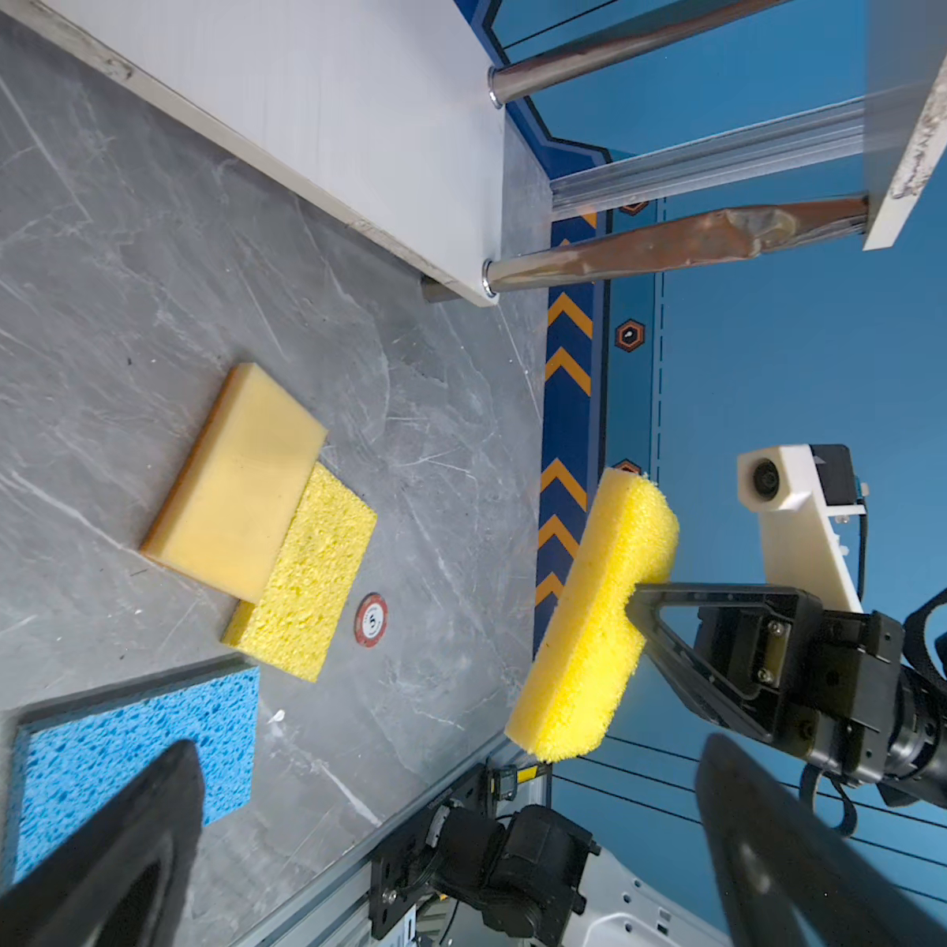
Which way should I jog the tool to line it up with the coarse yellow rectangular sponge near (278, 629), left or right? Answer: Left.
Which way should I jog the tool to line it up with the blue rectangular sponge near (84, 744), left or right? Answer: Left.
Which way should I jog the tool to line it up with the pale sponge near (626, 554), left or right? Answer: Right.
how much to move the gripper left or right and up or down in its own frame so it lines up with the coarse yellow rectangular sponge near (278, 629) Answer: Left: 10.7 cm, then down: 15.1 cm.
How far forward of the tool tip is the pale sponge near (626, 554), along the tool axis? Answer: 12.0 cm.
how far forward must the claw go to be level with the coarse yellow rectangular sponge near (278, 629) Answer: 19.8 cm.
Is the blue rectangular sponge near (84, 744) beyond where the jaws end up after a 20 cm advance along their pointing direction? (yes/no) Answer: No.
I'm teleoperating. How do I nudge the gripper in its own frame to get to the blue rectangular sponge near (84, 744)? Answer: Left: 16.5 cm, then down: 12.8 cm, then forward: 10.4 cm.
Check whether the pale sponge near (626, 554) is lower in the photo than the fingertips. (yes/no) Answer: No.
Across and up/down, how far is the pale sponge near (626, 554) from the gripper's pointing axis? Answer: Right: 7.5 cm, then down: 4.3 cm.
